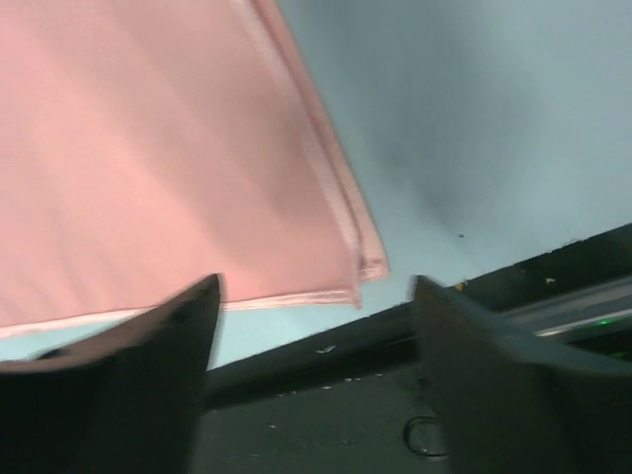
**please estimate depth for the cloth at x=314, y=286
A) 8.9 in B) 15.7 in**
A

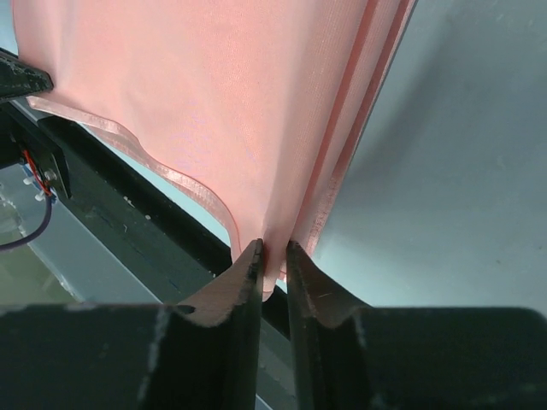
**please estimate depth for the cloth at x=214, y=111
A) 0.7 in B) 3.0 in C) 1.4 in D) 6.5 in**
D

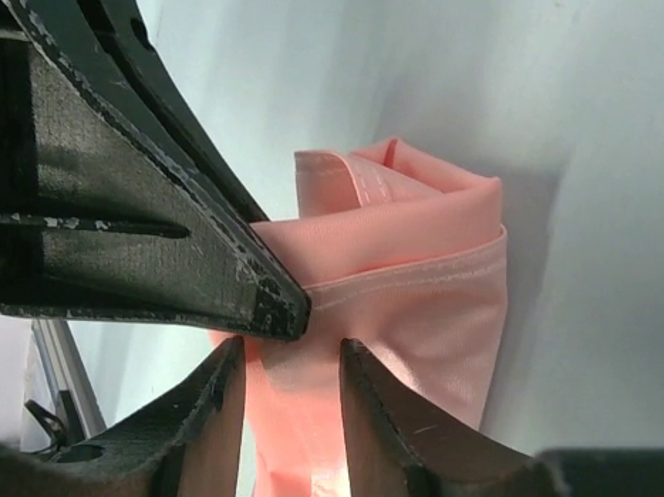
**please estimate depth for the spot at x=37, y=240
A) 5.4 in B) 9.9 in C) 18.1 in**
A

